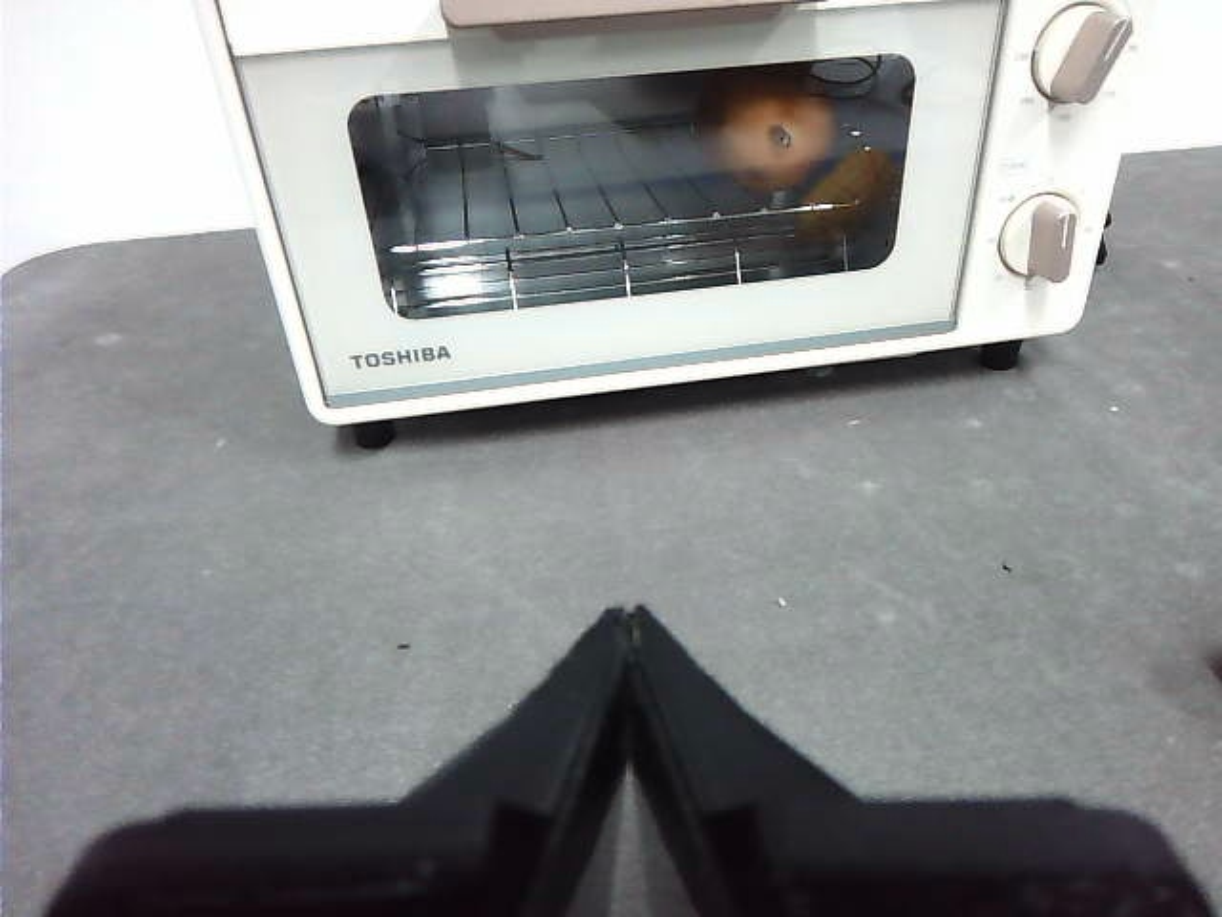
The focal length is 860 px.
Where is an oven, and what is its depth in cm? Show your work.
Position in the image: (732, 190)
Opposite edges: (256, 212), (1106, 212)
Span in pixels = 1106 − 256 = 850 px
True span ≈ 35.2 cm
Depth = focal length × true span ÷ span in pixels = 860 × 35.2 ÷ 850 = 35.6 cm
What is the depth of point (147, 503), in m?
0.382
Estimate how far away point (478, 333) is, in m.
0.370
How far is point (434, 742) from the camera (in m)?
0.266
